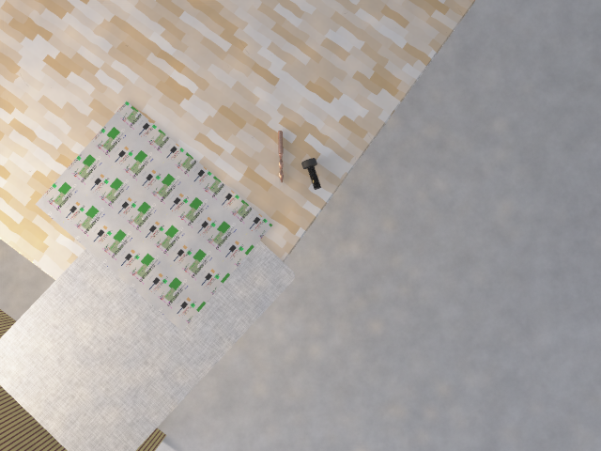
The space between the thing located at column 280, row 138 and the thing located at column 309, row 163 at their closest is 1 inch.
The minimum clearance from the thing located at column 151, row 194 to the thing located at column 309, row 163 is 3 inches.
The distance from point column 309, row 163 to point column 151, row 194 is 10 inches.
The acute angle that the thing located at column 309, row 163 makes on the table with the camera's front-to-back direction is 21°.
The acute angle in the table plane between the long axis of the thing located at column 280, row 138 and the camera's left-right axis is 88°.
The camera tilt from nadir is 3°.
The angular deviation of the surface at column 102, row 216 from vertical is 90°.
